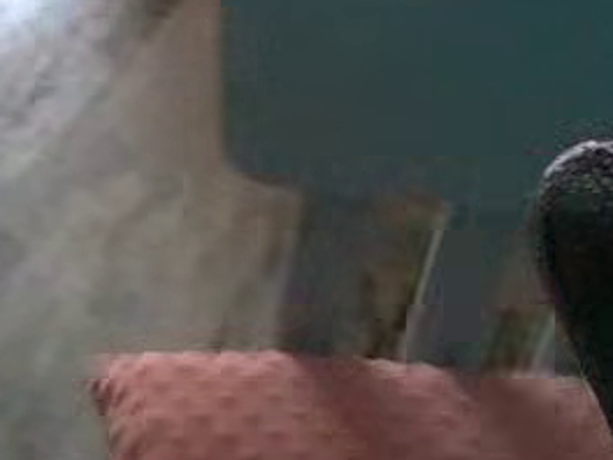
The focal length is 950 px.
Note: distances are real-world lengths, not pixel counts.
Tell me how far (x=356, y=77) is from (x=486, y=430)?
229 millimetres

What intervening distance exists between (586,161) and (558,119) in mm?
467

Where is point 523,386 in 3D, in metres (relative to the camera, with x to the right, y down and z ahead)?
(0.135, 0.097, 0.641)

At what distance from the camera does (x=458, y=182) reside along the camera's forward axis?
576mm

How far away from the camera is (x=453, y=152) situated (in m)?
0.563

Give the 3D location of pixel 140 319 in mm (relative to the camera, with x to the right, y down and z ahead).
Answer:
(-187, 99, 1071)

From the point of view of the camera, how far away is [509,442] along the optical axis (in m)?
0.600

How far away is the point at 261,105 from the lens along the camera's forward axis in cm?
53.8

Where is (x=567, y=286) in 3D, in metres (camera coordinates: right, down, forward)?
(0.027, 0.006, 0.105)

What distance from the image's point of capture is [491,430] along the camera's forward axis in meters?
0.604

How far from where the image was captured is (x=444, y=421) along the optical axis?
604 millimetres

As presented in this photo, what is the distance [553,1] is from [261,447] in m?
0.299

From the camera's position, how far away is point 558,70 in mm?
535

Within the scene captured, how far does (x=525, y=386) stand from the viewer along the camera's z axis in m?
0.641

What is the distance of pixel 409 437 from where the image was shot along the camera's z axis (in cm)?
59.0

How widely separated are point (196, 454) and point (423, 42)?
26.9 cm

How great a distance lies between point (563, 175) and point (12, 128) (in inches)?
47.62

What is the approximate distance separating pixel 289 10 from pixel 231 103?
6.6 cm
